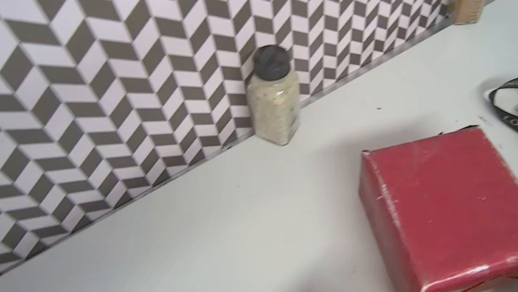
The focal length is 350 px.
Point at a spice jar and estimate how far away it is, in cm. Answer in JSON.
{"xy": [273, 85], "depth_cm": 40.3}
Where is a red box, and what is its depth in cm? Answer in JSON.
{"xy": [465, 233], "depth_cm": 30.4}
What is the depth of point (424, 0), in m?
0.563
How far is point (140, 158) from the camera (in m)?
0.420
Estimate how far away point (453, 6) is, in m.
0.589
